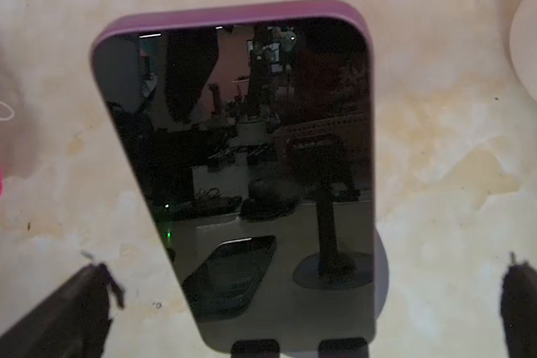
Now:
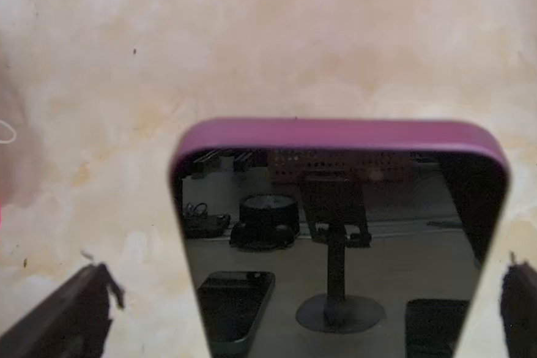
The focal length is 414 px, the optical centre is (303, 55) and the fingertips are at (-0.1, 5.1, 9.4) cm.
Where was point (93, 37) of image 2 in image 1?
[78, 20]
